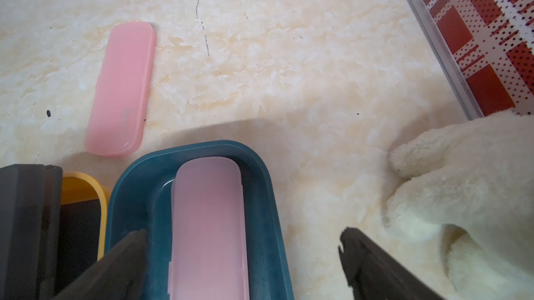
<question>Quick question, how long is the pink case located at <119, 110>? Tell me briefly.</question>
<answer>Best guess, 23 cm.</answer>
